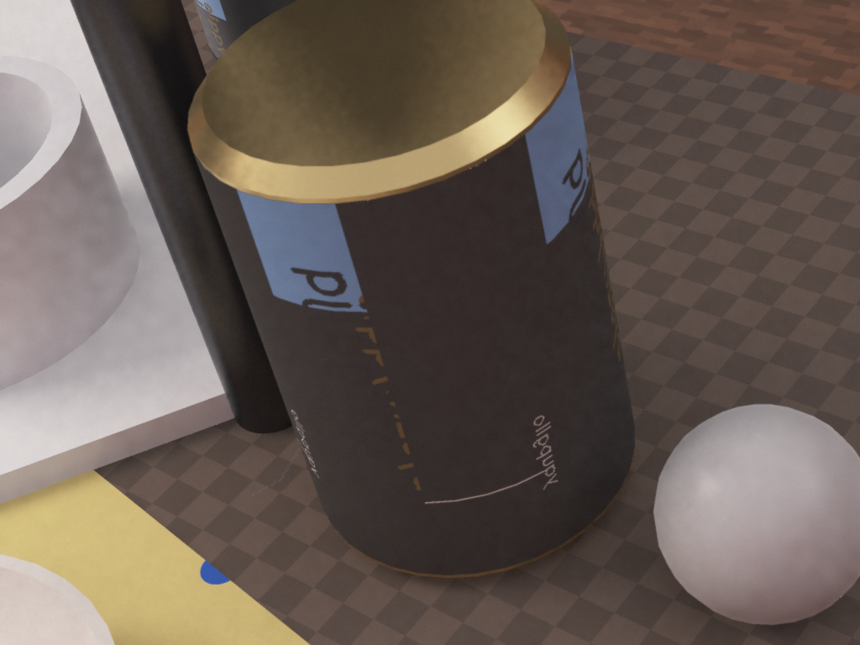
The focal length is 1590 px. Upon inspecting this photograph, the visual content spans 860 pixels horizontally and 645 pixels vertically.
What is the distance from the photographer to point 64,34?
0.552 m

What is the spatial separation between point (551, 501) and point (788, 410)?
0.175 feet

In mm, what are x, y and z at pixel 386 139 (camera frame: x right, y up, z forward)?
(-8, 32, 278)

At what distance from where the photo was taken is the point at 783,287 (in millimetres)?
393

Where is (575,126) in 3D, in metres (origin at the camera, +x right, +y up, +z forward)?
(0.027, 0.037, 0.297)

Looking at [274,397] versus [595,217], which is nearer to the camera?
[595,217]

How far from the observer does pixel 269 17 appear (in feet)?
1.049

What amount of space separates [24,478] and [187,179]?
96 mm

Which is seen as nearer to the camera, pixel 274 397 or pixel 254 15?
pixel 274 397

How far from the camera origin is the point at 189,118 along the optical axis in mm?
303

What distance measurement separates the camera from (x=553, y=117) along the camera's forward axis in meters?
0.285

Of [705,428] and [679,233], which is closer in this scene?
[705,428]

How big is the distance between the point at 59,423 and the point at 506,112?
17.0 centimetres

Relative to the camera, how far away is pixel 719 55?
1841 millimetres

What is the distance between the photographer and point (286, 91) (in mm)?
297

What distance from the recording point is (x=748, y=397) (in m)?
0.367

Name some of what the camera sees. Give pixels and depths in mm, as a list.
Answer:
- can (425, 271): 285 mm

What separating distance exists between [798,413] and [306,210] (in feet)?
0.341
